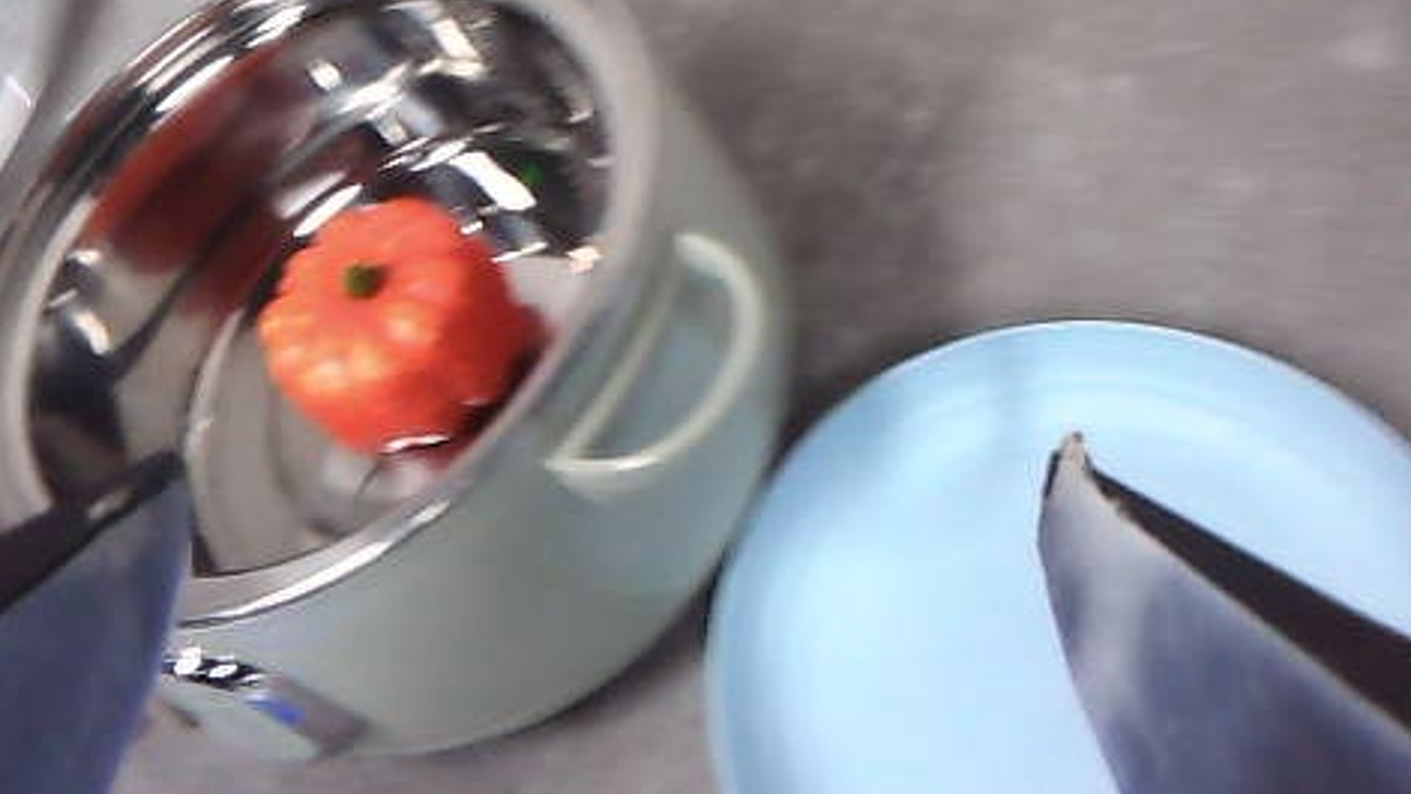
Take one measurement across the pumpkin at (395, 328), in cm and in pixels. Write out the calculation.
Real span ≈ 7.6 cm
Edge pixels: (305, 419), (483, 241)
Span in the image = √((483 - 305)² + (419 - 241)²) = 252 px
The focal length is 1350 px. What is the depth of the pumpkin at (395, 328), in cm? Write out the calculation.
Distance from the camera = focal length × real span / span in the image = 1350 × 7.6 / 252 = 40.7 cm
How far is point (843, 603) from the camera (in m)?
0.40
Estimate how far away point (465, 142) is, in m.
0.48
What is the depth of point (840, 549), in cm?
40.6
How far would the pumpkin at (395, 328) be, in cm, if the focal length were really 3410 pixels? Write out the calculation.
Distance from the camera = focal length × real span / span in the image = 3410 × 7.6 / 252 = 102.8 cm
